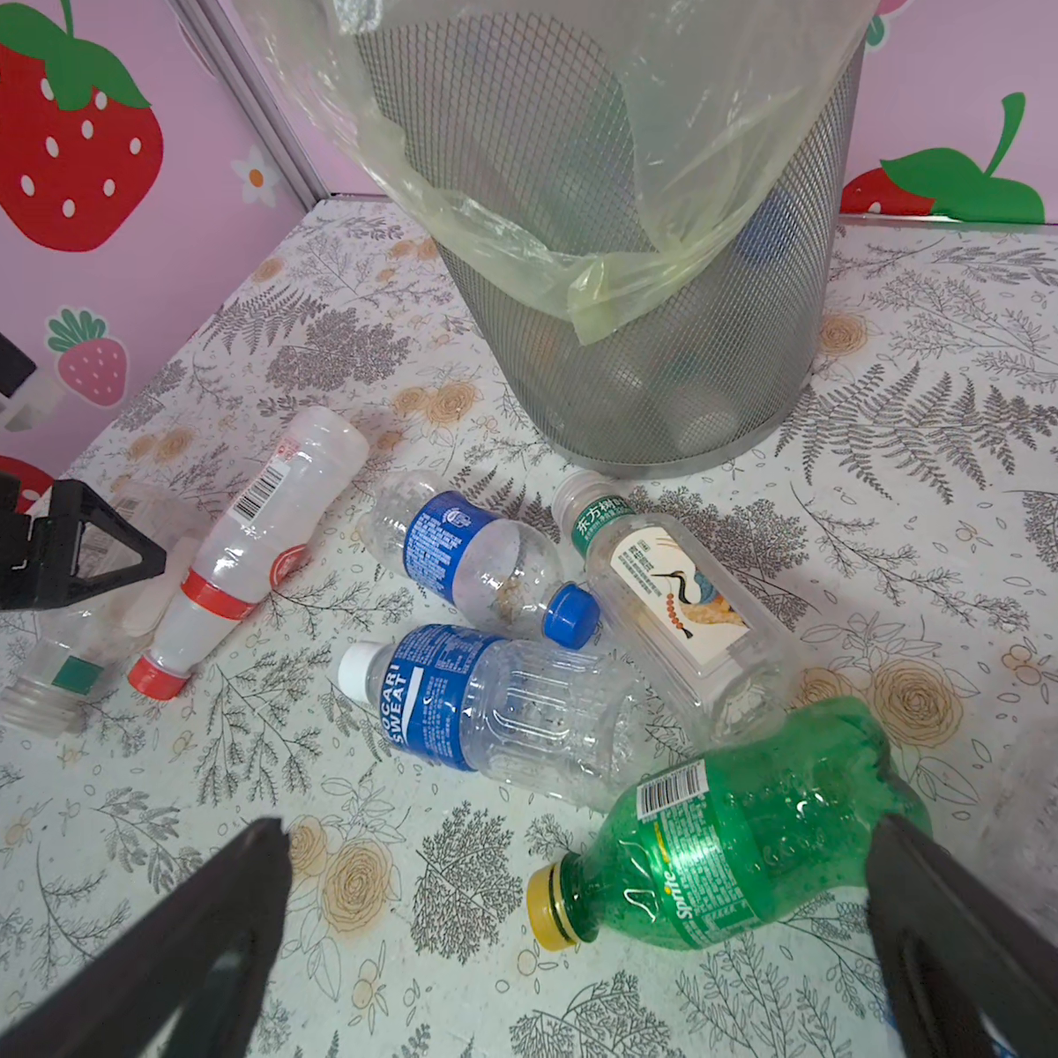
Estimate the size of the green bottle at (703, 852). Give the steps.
True size ≈ 15.5 cm
Edge pixels: (535, 925), (896, 769)
Apparent size = √((896 − 535)² + (925 − 769)²) = 393 px
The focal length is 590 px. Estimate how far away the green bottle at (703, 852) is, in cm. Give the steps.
Depth = focal length × true size / apparent size = 590 × 15.5 / 393 = 23.3 cm
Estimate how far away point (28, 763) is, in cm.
39.8
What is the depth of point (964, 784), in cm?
25.9
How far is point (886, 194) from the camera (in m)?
0.47
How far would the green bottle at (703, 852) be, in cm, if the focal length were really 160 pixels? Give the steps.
Depth = focal length × true size / apparent size = 160 × 15.5 / 393 = 6.3 cm
